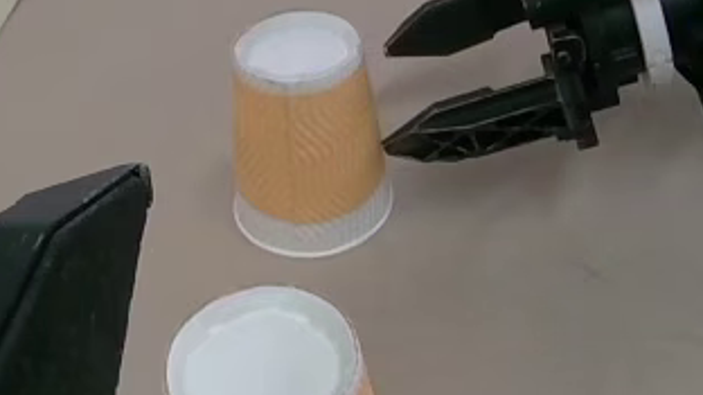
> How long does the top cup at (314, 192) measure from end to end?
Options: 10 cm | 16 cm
10 cm
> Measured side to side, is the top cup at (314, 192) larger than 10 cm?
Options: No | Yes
No
